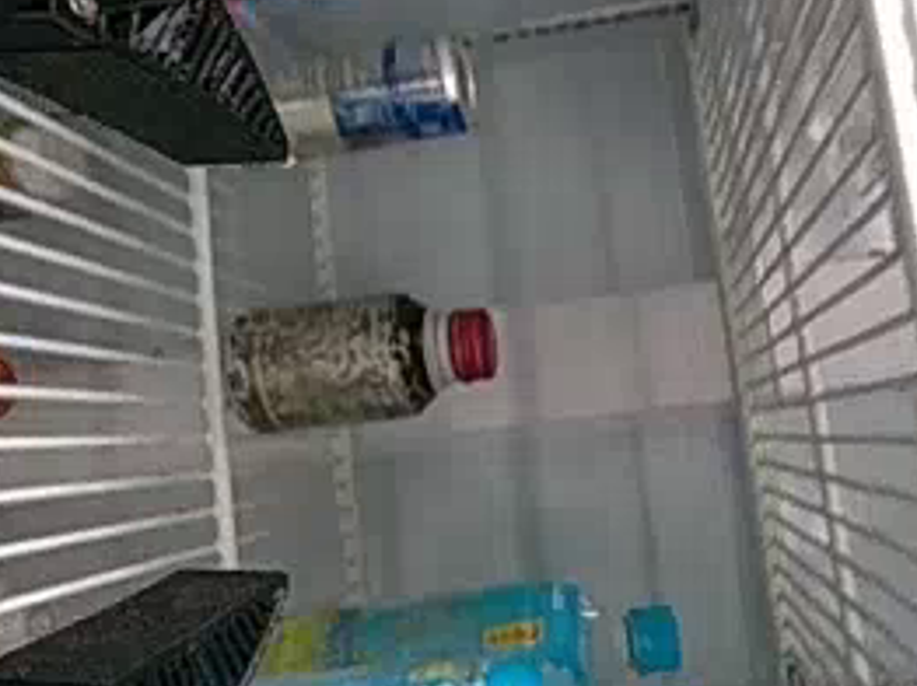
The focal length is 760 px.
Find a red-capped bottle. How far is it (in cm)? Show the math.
Pixel: (330, 362)
Edges: (230, 374), (495, 345)
Size in the image = √((495 − 230)² + (374 − 345)²) = 267 px
Actual size ≈ 12.8 cm
Depth = focal length × actual size ÷ size in the image = 760 × 12.8 ÷ 267 = 36.4 cm
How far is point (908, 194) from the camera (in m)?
0.183
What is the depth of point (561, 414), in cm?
52.0
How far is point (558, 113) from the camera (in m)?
0.550
